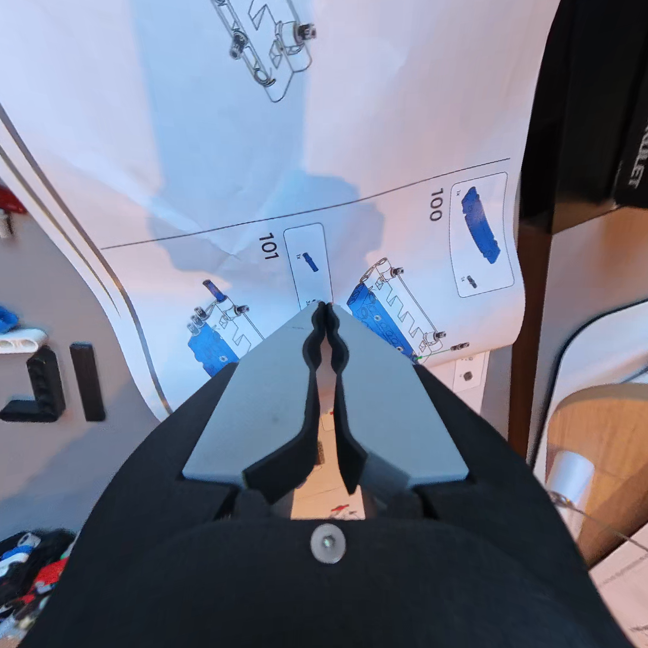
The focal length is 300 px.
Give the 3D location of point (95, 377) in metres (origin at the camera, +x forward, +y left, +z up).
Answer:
(0.149, 0.113, -0.027)

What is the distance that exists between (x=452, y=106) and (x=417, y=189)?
0.098 ft

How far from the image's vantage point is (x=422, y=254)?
14.6 centimetres

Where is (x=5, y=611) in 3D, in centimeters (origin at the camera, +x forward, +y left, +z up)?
(18.3, 20.1, -18.2)

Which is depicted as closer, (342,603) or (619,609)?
(342,603)

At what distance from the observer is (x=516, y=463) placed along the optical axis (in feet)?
0.21

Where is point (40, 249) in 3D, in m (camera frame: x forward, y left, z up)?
(0.121, 0.112, 0.029)

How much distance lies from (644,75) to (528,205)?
62 mm

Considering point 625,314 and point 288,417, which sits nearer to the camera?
point 288,417

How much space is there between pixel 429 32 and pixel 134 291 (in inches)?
5.70

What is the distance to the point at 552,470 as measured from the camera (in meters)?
0.16

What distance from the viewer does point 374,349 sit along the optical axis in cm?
10.3

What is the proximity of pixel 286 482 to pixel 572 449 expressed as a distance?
0.546ft

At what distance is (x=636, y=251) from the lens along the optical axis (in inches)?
7.25

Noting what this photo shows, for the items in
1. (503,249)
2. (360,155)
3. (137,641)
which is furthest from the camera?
(503,249)

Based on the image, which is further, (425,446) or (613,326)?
(613,326)

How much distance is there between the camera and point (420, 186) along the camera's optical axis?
0.13 metres

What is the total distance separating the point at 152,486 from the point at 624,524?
0.23 m

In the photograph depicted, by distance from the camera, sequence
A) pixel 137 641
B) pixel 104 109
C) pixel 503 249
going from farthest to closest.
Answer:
pixel 503 249 > pixel 104 109 > pixel 137 641

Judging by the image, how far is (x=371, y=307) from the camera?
0.15 m

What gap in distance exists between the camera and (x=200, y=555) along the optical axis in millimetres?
47

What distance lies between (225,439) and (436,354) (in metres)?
0.13

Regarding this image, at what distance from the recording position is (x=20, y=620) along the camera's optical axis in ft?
0.60
